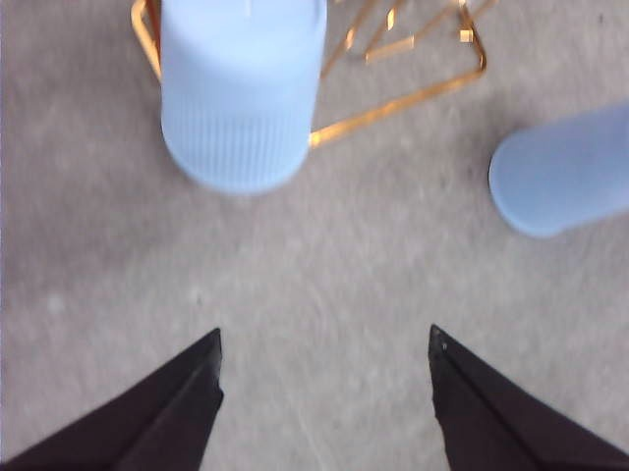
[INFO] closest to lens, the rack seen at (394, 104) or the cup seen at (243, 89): the cup
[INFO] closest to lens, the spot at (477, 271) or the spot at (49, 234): the spot at (49, 234)
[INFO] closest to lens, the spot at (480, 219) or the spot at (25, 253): the spot at (25, 253)
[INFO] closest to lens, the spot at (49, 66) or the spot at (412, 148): the spot at (49, 66)
